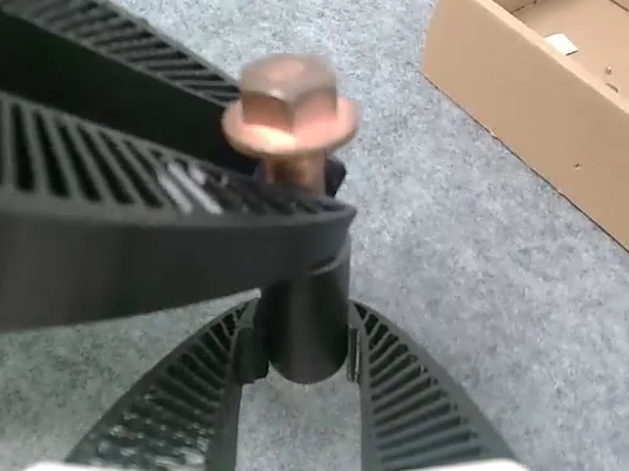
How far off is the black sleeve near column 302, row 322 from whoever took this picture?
Depth: 11.7 centimetres.
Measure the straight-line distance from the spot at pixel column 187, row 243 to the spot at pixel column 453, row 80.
I get 28.4 centimetres.
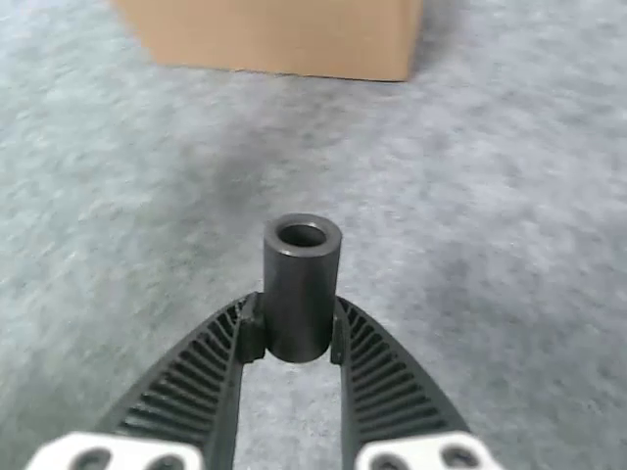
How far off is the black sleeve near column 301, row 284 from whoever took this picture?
Depth: 11.1 centimetres.
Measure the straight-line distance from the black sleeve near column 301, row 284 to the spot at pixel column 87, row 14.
I get 35.9 centimetres.
